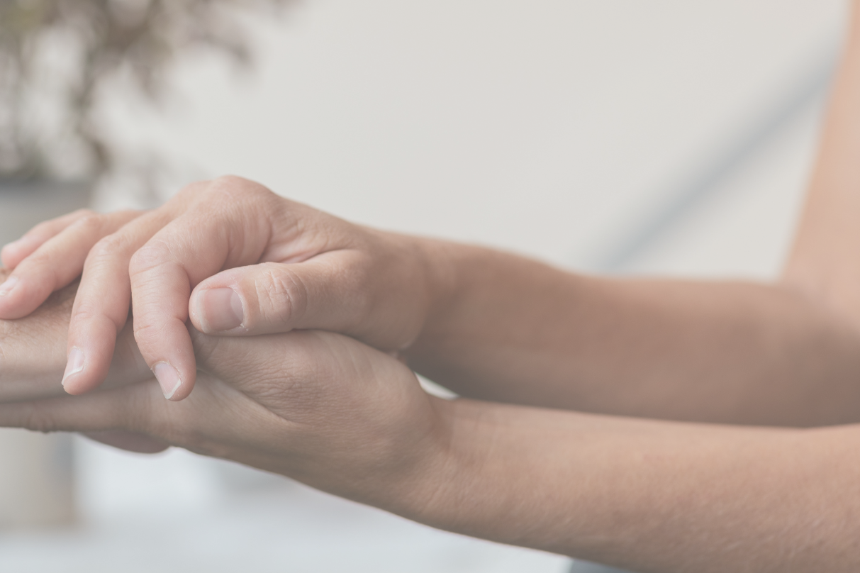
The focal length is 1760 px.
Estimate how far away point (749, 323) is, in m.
0.689
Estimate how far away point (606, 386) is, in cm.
66.0
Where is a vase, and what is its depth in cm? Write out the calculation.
Pixel: (9, 454)
Edge pixels: (3, 181), (12, 527)
Size in the image = sqrt((12 - 3)^2 + (527 - 181)^2) = 346 px
Real size: about 22.0 cm
Distance from the camera = focal length * real size / size in the image = 1760 * 22.0 / 346 = 111.9 cm
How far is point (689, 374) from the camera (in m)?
0.671
